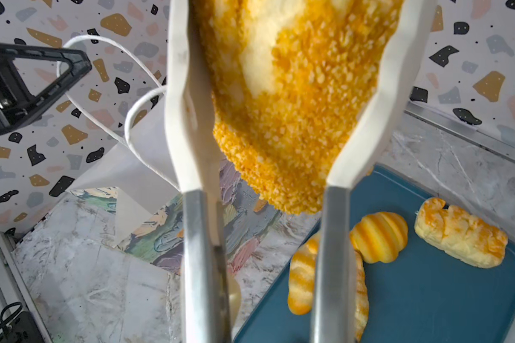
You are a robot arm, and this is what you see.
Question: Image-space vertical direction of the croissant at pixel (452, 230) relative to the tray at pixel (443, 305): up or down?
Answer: up

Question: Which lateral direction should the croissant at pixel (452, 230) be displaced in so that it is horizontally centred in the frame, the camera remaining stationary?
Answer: left

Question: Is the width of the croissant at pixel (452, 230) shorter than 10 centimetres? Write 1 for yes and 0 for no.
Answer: 1

